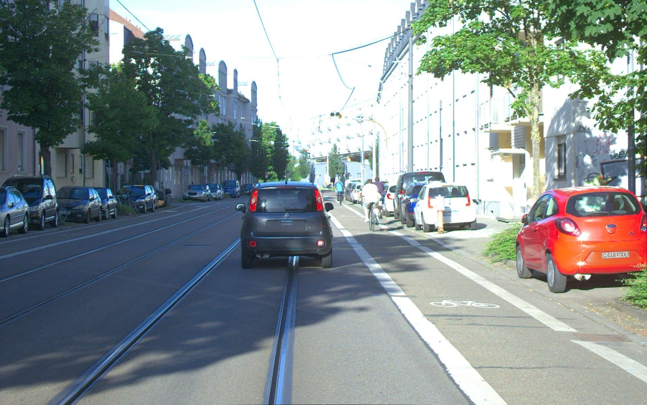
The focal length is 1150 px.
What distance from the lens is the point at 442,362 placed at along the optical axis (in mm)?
9600

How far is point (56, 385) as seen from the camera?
336 inches

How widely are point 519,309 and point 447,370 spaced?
5.04 m

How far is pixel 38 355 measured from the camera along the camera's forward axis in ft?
32.6

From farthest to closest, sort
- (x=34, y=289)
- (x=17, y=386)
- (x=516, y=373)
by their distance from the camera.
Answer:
(x=34, y=289), (x=516, y=373), (x=17, y=386)

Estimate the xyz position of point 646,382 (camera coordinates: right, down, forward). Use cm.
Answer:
(257, 144, 912)

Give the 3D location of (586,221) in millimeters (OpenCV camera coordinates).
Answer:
(3743, 324, 16318)

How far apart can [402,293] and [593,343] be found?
4.60m

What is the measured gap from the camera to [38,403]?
787 cm

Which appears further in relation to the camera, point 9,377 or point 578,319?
point 578,319

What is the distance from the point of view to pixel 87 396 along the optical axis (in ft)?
26.7

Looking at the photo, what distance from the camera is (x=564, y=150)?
34.2 meters

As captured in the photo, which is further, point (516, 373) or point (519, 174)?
point (519, 174)

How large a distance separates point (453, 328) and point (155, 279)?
21.5 feet

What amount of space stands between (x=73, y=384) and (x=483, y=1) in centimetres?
1585

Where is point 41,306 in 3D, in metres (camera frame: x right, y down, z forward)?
(-3.40, 1.31, 14.05)

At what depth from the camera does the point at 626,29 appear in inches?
542

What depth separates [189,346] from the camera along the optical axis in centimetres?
1044

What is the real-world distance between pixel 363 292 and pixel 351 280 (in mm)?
1763

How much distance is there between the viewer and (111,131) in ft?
202

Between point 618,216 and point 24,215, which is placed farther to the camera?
point 24,215

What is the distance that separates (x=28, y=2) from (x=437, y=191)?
1800cm

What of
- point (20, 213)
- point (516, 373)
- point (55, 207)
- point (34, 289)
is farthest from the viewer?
point (55, 207)
